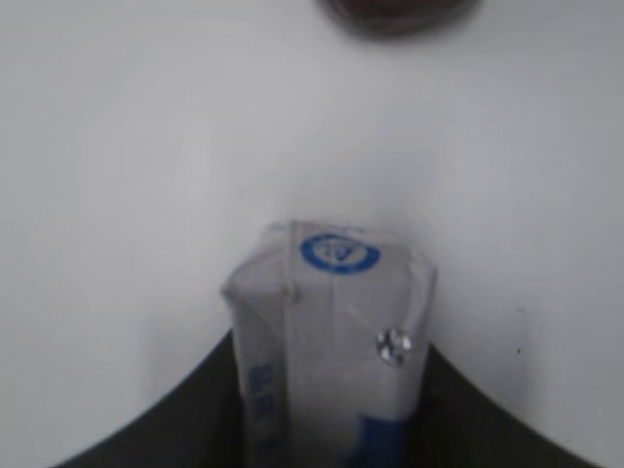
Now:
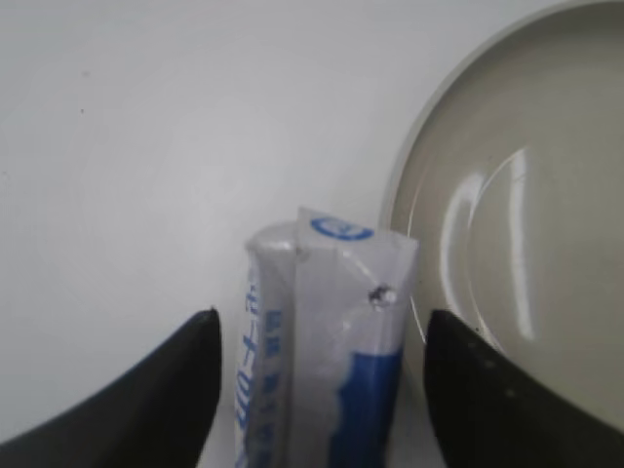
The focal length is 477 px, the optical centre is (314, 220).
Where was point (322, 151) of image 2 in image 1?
out of view
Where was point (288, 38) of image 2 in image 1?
out of view
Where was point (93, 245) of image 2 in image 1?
out of view
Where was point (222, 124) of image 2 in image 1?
out of view
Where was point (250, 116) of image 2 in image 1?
out of view
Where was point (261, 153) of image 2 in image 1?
out of view
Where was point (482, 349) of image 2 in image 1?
on the gripper
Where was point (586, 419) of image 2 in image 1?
on the gripper
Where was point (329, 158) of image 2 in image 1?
out of view
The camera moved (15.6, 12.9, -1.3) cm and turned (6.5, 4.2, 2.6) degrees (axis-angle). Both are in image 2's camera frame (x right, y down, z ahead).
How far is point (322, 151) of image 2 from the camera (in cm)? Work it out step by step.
In image 1: out of view, so can't triangulate
Estimated depth ≈ 19.0 cm
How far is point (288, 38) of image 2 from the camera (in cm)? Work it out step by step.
In image 1: out of view, so can't triangulate
Estimated depth ≈ 19.3 cm
